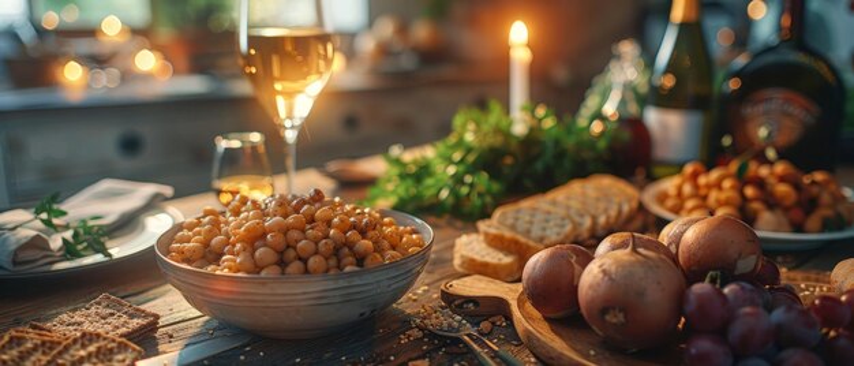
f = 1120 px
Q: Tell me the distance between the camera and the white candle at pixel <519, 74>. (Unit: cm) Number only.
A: 127.6
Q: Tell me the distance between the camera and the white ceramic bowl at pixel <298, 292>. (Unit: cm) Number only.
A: 70.4
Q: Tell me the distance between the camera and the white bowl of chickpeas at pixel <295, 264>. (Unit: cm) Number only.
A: 71.7
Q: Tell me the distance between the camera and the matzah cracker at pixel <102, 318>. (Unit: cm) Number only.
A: 76.9
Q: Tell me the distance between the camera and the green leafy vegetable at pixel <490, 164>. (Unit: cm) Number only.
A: 118.1
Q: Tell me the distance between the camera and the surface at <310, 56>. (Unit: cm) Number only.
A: 92.4
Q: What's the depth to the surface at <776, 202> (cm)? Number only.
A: 98.1
